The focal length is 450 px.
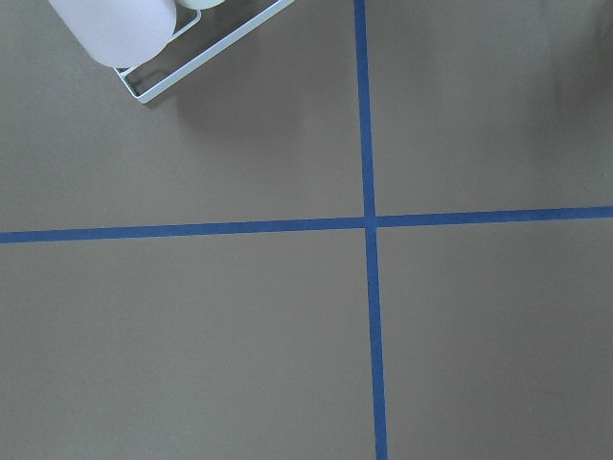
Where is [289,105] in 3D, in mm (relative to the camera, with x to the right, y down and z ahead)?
(-16, -116, 409)

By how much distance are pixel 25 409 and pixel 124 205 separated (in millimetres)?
206

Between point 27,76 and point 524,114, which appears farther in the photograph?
point 27,76

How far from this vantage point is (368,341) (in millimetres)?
392

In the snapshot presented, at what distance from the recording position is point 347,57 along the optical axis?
1.343ft

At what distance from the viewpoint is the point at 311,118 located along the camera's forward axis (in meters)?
0.407

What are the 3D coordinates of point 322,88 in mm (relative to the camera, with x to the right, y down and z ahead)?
(14, -132, 408)

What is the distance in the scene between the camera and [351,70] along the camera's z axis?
1.339 feet

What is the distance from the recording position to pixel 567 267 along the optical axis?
0.388 m

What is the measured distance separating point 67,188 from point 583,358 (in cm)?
48.6

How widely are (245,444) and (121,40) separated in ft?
1.114

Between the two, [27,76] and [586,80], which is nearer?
[586,80]

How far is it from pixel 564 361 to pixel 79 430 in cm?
43.2

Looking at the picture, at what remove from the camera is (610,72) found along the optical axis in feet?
1.300

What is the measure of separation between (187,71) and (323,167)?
0.155m

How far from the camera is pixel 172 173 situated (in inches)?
16.16

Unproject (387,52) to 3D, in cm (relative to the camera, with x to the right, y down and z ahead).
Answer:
(7.4, -16.5, 40.8)

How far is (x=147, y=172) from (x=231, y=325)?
0.525ft

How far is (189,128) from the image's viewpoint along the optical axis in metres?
0.412

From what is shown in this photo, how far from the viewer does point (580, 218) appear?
390mm
